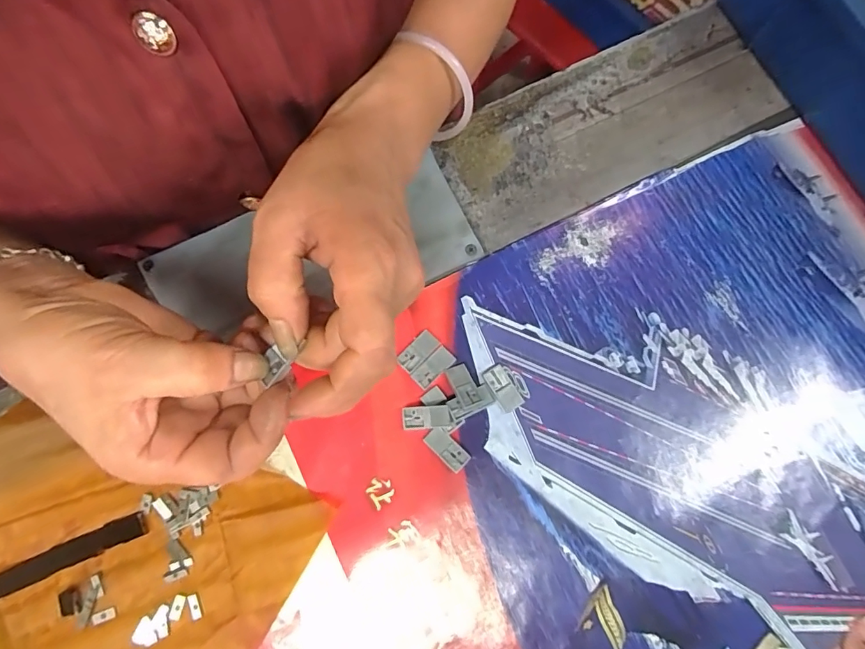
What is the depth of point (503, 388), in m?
0.285
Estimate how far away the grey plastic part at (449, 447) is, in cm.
27.8
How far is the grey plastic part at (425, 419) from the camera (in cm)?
28.0
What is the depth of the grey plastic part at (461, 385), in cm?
28.3
